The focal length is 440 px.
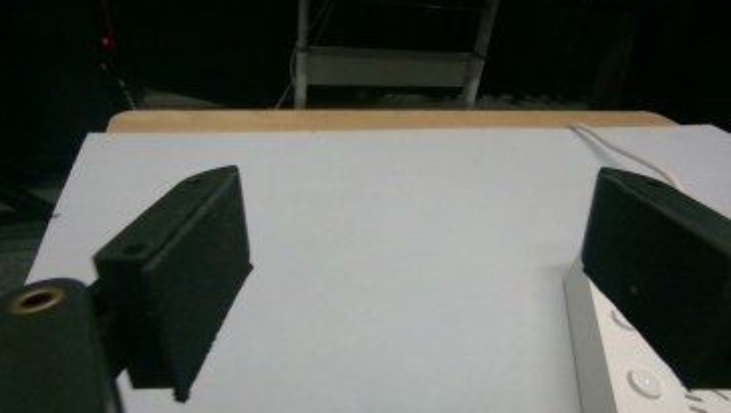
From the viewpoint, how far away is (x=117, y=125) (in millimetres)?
469

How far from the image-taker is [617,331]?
0.228 meters

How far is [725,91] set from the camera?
3.598 feet

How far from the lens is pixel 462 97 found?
2041 mm

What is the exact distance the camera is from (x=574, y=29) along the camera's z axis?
2.338 m

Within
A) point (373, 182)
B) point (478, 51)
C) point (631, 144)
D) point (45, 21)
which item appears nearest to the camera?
point (373, 182)

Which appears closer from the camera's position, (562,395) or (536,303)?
(562,395)

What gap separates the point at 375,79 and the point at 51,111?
1.182 meters

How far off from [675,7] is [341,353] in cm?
156.3

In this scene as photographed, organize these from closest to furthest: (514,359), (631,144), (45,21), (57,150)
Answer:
(514,359)
(631,144)
(45,21)
(57,150)

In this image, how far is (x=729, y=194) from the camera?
451 millimetres

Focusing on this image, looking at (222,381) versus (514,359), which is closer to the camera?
(222,381)

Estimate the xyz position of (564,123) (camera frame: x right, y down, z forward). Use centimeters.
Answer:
(28.4, -11.8, 61.0)

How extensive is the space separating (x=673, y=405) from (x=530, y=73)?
8.378 feet

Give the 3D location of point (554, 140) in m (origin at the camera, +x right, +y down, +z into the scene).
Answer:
(0.230, -0.080, 0.520)

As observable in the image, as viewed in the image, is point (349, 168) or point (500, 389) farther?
point (349, 168)

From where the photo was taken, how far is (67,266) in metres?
0.268

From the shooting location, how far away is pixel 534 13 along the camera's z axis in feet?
7.450

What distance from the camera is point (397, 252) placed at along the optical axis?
0.313m

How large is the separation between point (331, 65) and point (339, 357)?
5.805 feet

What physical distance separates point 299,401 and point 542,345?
0.145 metres

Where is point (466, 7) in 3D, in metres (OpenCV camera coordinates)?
(0.497, -0.979, 2.132)

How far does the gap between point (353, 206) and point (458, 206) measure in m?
0.091
